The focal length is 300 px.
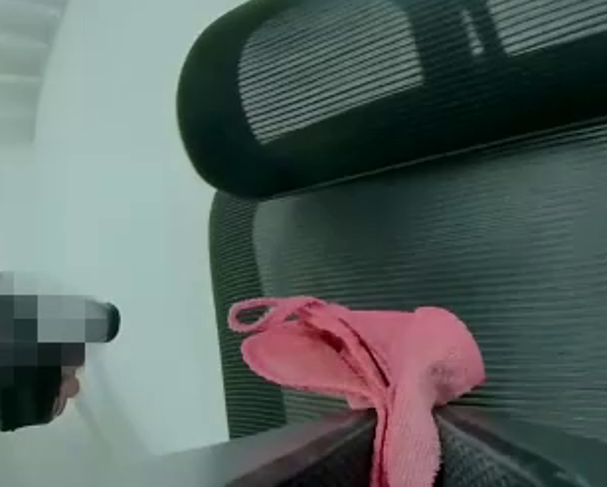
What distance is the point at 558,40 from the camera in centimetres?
8.8

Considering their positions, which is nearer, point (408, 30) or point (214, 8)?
point (408, 30)

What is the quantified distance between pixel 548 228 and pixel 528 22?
10.4 cm

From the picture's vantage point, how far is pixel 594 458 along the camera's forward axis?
3.4 cm

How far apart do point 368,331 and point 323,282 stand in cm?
12.8

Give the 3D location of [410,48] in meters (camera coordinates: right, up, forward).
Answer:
(0.051, 0.109, 0.143)

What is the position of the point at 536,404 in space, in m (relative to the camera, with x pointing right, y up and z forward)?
(0.111, -0.084, 0.106)

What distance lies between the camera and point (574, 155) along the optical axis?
0.347 ft

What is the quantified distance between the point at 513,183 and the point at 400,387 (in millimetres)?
122

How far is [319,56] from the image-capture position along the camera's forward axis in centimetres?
17.6

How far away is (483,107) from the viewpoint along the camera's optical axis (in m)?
0.128

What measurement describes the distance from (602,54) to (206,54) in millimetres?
238

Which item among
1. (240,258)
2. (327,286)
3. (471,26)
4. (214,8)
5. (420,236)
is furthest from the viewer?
(214,8)

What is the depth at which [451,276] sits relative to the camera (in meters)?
0.155

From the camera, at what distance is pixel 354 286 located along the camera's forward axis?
0.686 ft

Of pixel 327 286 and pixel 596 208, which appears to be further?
pixel 327 286

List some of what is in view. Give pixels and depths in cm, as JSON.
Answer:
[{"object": "soft pink cloth", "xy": [388, 351], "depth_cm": 9.7}]

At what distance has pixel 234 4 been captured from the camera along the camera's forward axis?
0.401m
